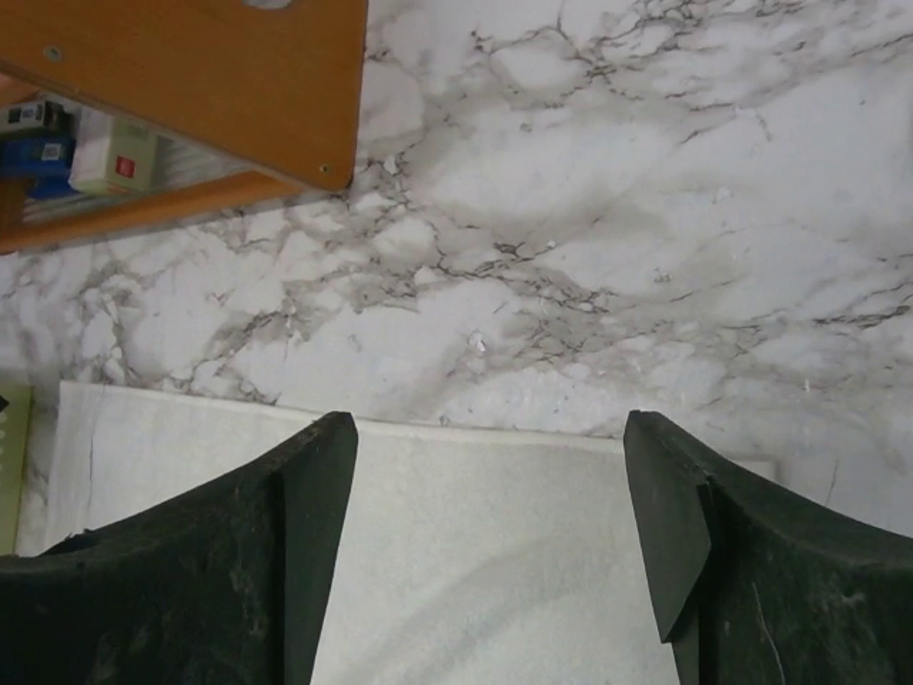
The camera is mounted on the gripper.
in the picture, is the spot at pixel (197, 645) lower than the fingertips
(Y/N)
Y.

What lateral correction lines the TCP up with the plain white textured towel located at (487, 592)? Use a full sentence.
With respect to the gripper tips, the lateral displacement of the plain white textured towel located at (487, 592) is 0.8 centimeters to the left.

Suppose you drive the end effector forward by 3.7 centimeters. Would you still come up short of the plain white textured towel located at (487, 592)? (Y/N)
N.

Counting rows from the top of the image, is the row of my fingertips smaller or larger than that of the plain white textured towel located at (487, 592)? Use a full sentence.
The row number is smaller for the fingertips.

